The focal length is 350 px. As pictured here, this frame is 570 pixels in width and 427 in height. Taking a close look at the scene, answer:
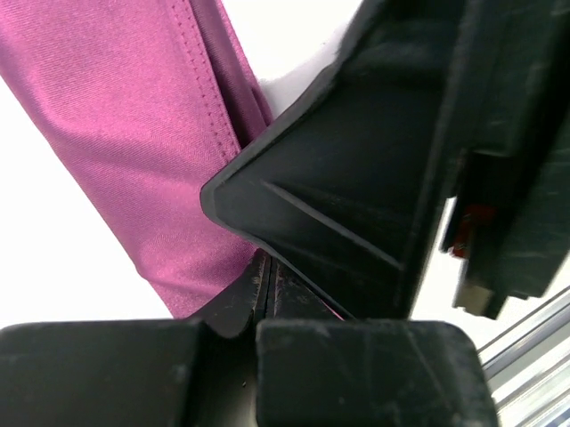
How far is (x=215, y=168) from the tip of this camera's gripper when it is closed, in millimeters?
46

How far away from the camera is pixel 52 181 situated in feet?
0.477

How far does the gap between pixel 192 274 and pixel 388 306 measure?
0.331 feet

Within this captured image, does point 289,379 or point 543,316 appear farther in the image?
point 543,316

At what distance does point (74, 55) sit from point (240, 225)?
0.093 meters

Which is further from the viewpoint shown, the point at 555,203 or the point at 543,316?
the point at 543,316

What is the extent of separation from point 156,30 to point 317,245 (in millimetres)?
107

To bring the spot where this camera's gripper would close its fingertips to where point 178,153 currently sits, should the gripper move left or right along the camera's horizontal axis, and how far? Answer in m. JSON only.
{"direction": "left", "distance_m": 0.040}

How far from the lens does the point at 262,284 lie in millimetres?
102

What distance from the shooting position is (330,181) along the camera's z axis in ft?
0.301

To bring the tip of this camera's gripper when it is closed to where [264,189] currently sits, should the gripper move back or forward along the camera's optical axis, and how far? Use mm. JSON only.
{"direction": "back", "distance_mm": 43}

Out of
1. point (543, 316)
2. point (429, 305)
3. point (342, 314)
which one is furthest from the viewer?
point (543, 316)

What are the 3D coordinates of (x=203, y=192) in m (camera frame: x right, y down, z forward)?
(-0.030, -0.009, 0.125)

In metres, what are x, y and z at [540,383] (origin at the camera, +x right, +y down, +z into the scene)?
(0.177, 0.116, 0.241)

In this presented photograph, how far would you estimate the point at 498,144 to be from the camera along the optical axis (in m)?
0.056

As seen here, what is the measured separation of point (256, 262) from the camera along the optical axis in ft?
0.407

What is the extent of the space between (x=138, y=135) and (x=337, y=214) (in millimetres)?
95

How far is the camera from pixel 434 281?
0.665 ft

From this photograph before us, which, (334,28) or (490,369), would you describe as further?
(490,369)

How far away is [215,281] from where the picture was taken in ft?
0.539

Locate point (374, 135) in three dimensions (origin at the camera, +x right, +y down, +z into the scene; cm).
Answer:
(2.0, -1.9, 7.9)

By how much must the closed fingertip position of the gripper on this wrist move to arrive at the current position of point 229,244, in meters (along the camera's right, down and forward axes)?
(-0.021, -0.004, 0.011)

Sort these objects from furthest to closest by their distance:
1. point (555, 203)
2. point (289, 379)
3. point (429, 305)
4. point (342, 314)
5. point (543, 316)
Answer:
1. point (543, 316)
2. point (429, 305)
3. point (342, 314)
4. point (555, 203)
5. point (289, 379)

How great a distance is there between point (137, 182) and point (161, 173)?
1.1cm

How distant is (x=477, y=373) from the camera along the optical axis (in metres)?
0.030

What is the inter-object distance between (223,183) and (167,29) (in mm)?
71

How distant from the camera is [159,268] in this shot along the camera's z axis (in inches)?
6.33
